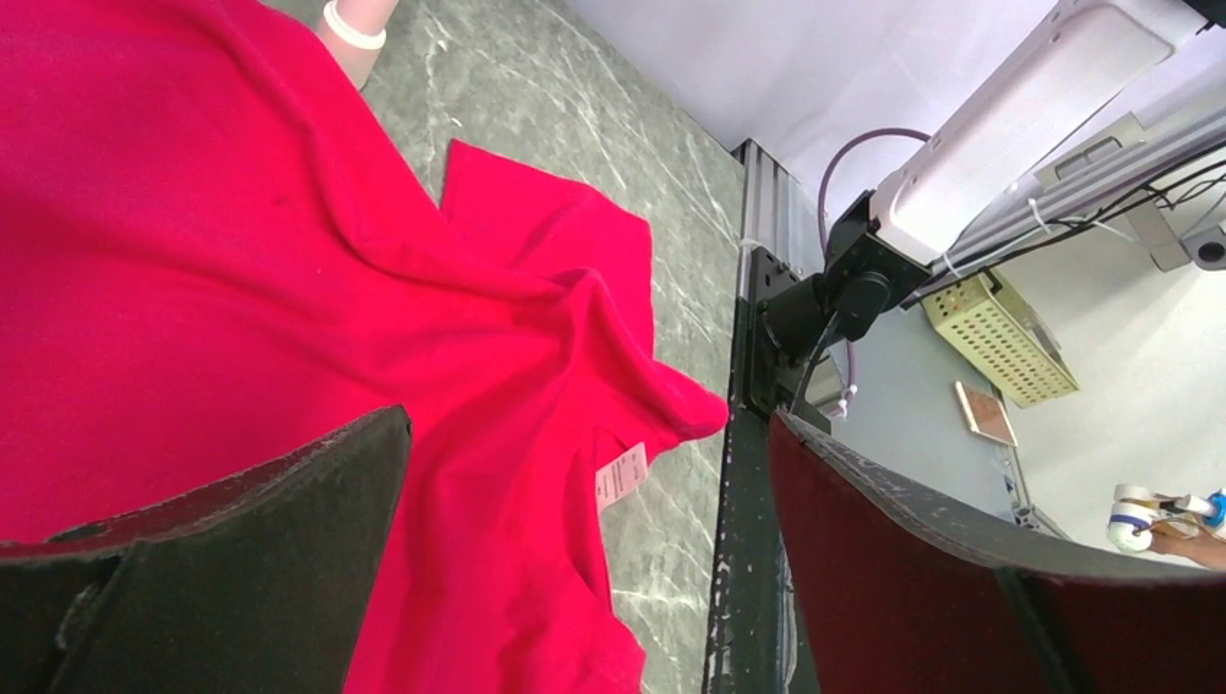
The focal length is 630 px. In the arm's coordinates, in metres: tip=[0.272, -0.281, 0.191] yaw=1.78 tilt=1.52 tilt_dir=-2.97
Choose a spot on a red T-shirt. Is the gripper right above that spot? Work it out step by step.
Red T-shirt: pixel (249, 289)
Going straight down, the gripper lands at: (354, 580)
Error right in the image ≈ -0.081 m
Error up in the image ≈ 0.113 m
Image right, in the arm's axes = (cos(yaw), sin(yaw)) = (cos(1.78), sin(1.78)) = (-0.208, 0.978)
Image up, in the arm's axes = (-sin(yaw), cos(yaw)) = (-0.978, -0.208)
Move = error right · image right + error up · image up = -0.081 · (-0.208, 0.978) + 0.113 · (-0.978, -0.208) = (-0.094, -0.103) m
Goal = tip + move = (0.272, -0.281) + (-0.094, -0.103) = (0.178, -0.384) m
Length of the move = √((-0.094)² + (-0.103)²) = 0.139 m
Lined up (within 0.02 m)? 0.139 ≥ 0.02, so no
